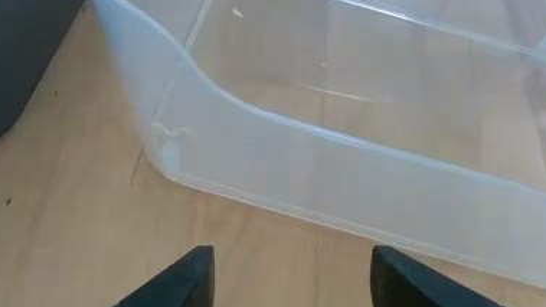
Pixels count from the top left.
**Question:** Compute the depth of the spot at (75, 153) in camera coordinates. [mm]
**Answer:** 166 mm from the camera.

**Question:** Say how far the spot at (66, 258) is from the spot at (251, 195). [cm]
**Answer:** About 6.5 cm apart.

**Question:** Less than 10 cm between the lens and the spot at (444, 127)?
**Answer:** no

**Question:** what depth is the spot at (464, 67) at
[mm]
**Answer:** Looks like 231 mm.

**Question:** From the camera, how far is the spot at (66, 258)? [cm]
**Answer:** I'd say 14.4 cm.

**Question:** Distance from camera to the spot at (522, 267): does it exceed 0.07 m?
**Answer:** yes

